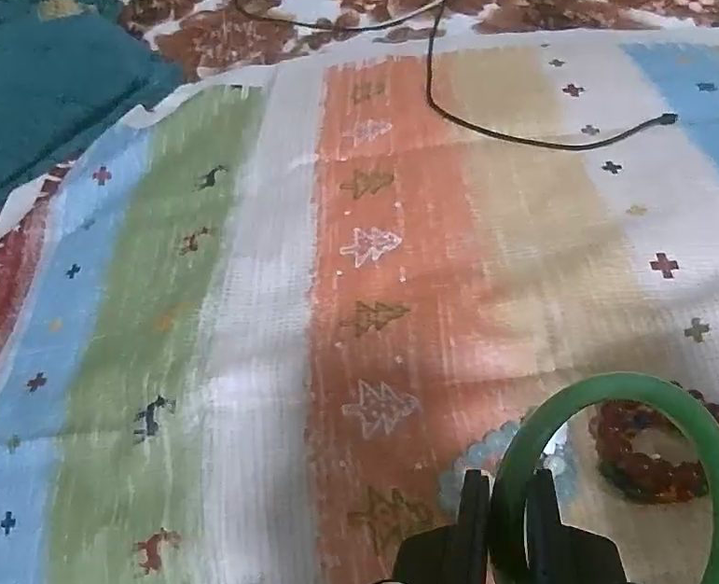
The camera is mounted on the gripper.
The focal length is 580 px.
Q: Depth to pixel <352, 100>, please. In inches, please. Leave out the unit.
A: 20.8
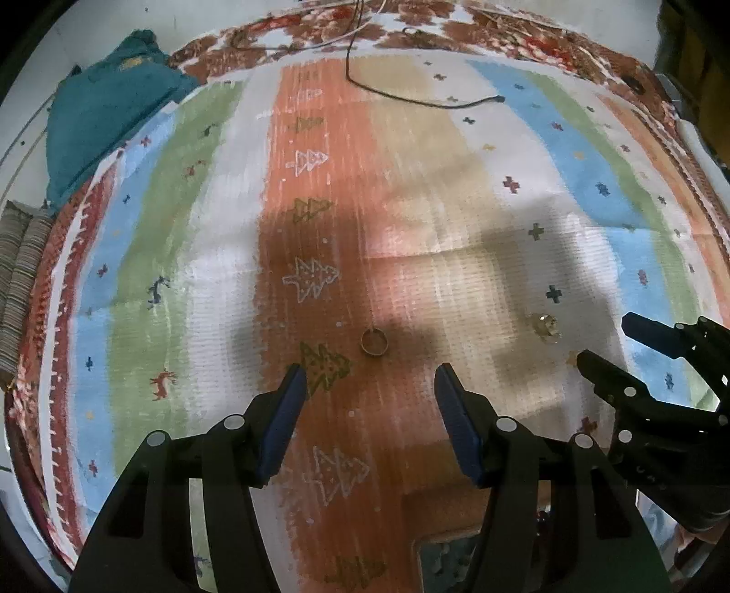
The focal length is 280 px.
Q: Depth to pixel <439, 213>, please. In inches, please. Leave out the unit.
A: 8.6
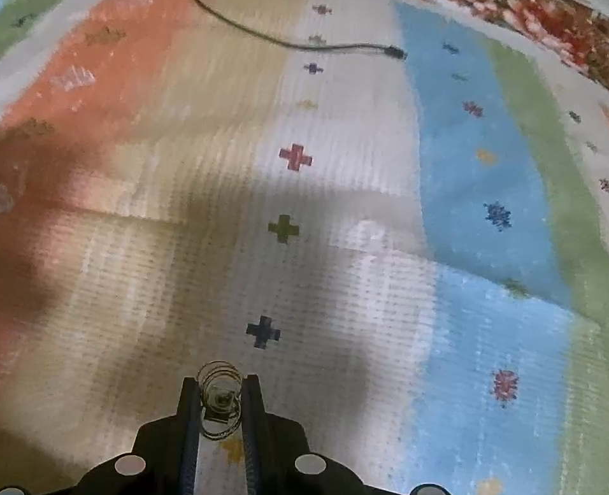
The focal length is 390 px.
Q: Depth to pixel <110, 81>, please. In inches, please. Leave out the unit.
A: 10.2
